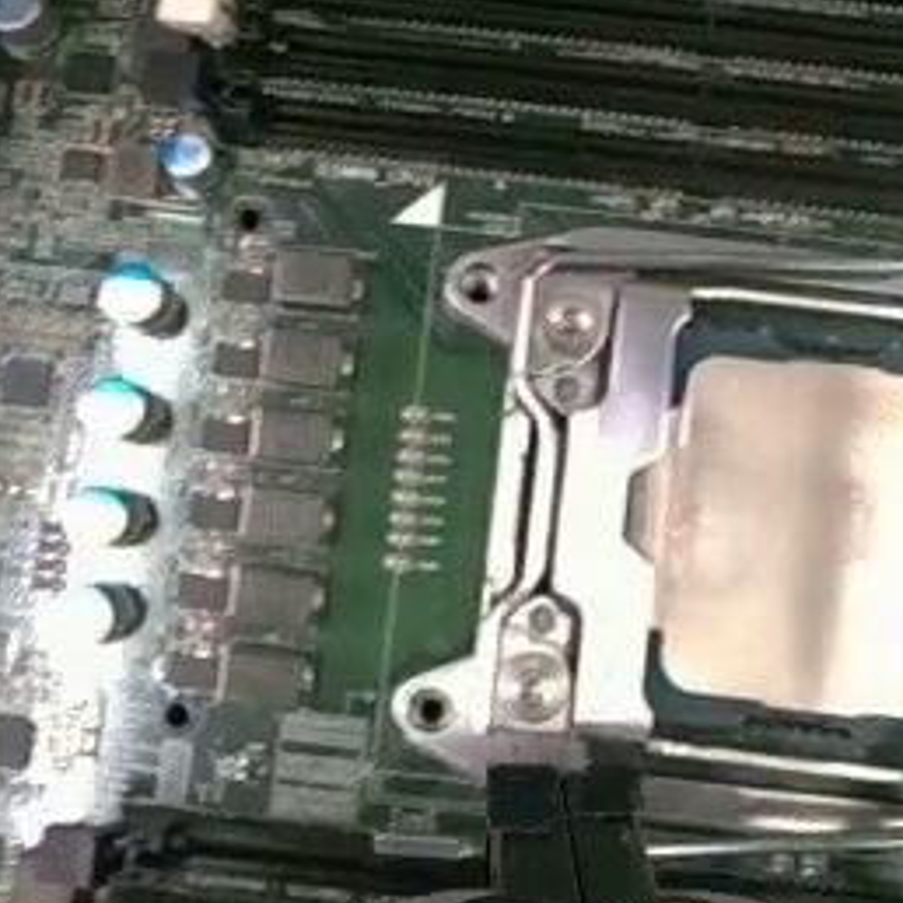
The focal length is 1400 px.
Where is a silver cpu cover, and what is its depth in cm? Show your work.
Position in the image: (817, 498)
Endpoints: (791, 805), (823, 256)
Apparent size = √((823 − 791)² + (805 − 256)²) = 550 px
Physical size ≈ 7.1 cm
Distance from the camera = focal length × physical size ÷ apparent size = 1400 × 7.1 ÷ 550 = 18.1 cm
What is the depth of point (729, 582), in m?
0.174
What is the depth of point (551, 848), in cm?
13.6
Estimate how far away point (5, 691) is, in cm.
17.8
